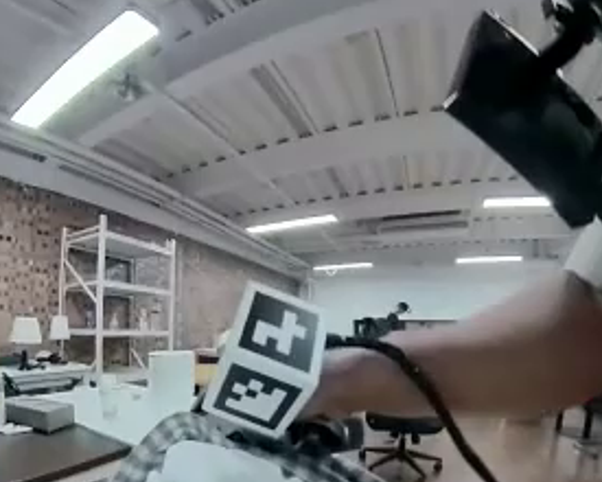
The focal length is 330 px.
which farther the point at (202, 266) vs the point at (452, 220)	the point at (452, 220)
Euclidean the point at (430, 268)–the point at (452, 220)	0.9 m
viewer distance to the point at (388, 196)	4.8 m
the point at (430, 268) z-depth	5.8 m
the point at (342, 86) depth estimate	2.8 m
